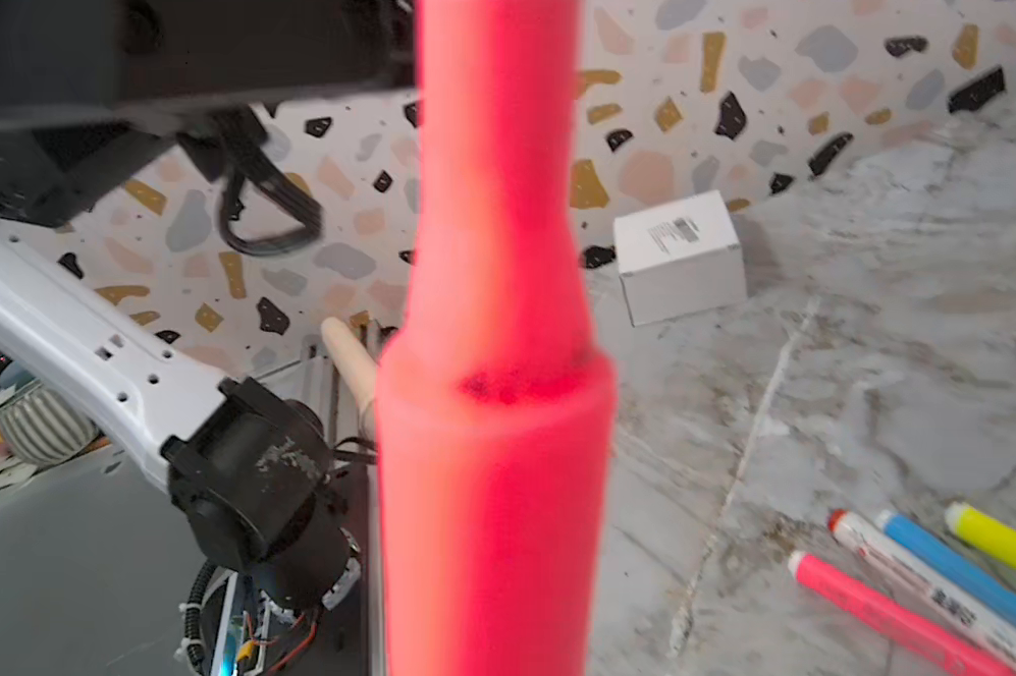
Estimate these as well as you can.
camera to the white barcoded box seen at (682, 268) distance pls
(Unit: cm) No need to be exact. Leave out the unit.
53
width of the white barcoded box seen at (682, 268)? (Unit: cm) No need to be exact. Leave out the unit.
9
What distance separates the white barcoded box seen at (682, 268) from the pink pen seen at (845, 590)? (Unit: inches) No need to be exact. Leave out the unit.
10
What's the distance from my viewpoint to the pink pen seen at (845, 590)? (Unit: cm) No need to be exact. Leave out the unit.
34
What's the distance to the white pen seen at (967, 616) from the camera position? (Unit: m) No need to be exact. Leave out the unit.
0.31
